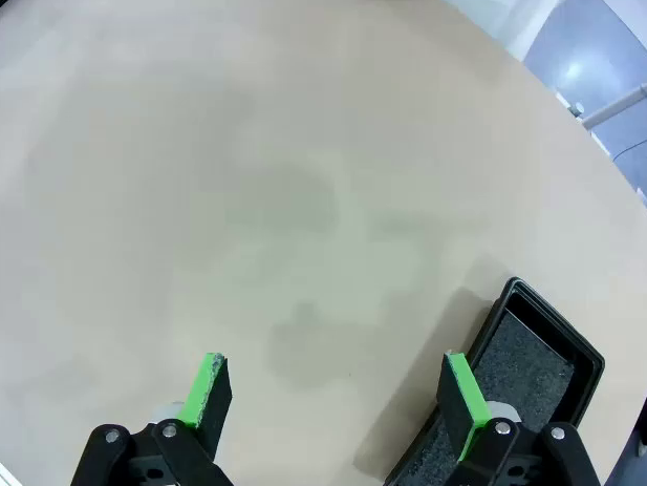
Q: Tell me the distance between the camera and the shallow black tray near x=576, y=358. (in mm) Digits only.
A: 261
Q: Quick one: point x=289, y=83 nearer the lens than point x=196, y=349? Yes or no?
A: No
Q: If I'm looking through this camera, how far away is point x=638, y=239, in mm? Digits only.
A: 317
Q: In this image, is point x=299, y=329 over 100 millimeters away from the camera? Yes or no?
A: Yes
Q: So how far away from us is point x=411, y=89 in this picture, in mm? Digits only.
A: 295
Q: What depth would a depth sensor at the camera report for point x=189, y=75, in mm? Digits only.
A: 265
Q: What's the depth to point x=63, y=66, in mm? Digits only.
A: 249
